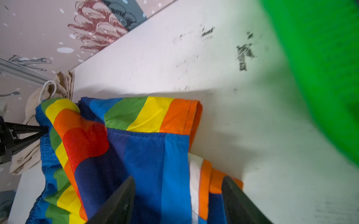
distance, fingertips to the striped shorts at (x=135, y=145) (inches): 5
